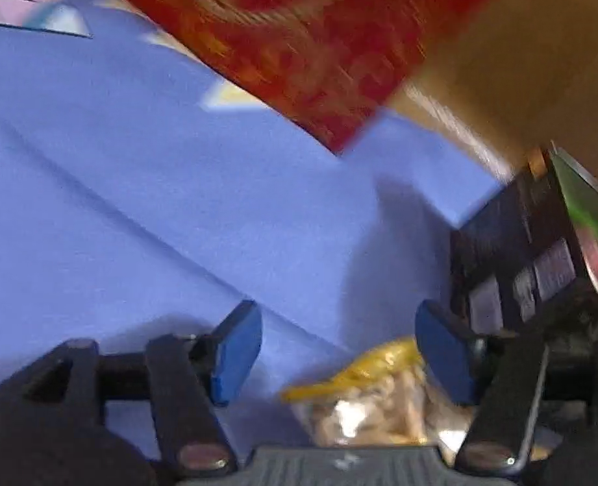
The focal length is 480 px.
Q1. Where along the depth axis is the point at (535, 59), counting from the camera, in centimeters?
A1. Estimated at 31.2 cm.

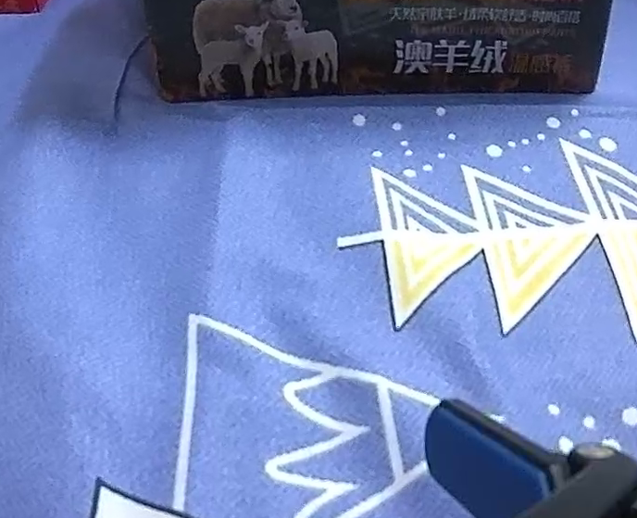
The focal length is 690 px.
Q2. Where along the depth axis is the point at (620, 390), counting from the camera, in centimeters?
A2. Estimated at 18.9 cm.

